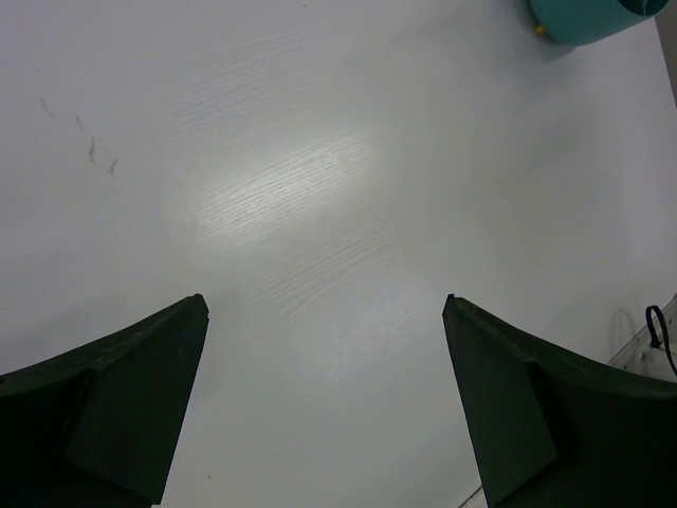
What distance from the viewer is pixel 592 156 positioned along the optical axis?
1.770 ft

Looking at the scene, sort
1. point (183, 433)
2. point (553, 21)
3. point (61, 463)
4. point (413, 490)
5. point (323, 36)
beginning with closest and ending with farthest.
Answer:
1. point (61, 463)
2. point (183, 433)
3. point (323, 36)
4. point (413, 490)
5. point (553, 21)

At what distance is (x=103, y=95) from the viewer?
302 mm

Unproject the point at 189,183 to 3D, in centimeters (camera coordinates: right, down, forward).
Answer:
(-12.1, -5.6, 32.9)

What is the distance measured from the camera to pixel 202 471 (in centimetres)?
33.8

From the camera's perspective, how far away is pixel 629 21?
1.417 feet

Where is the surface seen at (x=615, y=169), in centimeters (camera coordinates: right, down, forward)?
(37.3, -11.6, 56.1)

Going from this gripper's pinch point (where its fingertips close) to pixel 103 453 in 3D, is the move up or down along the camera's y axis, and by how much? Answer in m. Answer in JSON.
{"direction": "down", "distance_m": 0.023}

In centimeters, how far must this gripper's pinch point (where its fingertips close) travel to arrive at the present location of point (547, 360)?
8.0

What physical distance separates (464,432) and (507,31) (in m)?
0.455

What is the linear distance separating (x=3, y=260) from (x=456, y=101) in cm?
42.2

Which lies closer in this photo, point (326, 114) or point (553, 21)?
point (326, 114)

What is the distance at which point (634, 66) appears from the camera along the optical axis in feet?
1.879

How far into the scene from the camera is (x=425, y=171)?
426mm

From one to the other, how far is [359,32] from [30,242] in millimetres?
325

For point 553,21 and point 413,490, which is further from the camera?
point 553,21

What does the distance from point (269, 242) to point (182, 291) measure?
8.1cm

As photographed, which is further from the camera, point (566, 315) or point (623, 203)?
point (623, 203)

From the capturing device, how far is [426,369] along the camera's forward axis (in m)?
0.432

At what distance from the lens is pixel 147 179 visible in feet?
1.036

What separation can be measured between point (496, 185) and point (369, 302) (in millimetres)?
205

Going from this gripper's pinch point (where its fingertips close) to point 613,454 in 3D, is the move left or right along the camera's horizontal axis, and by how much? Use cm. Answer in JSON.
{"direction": "right", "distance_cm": 4.6}

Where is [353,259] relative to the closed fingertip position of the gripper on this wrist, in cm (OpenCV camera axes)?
(1.7, -1.3, 24.4)

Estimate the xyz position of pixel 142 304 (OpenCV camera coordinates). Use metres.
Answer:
(-0.153, 0.038, 0.316)

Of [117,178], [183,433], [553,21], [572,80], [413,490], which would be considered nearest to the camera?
[117,178]

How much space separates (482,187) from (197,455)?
383mm

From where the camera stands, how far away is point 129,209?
311mm
